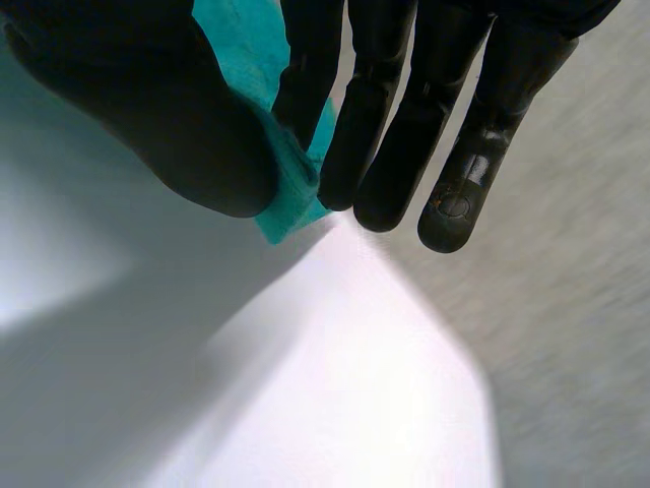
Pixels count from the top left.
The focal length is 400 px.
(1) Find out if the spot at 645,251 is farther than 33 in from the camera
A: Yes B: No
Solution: B
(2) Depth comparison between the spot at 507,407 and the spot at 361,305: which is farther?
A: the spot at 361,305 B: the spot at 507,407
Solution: B
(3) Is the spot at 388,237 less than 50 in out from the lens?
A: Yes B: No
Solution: A
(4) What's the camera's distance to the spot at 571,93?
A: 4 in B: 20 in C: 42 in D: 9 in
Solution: B
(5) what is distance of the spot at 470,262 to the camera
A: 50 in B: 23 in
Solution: B
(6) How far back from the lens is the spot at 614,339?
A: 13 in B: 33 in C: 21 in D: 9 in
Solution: C
